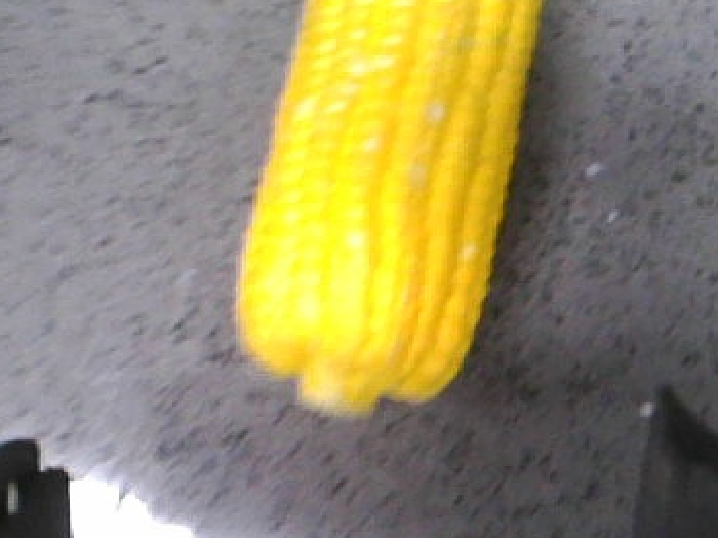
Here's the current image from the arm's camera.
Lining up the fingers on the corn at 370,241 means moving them 0.4 cm right and 0.2 cm up.
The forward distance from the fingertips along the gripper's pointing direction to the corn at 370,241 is 8.0 cm.
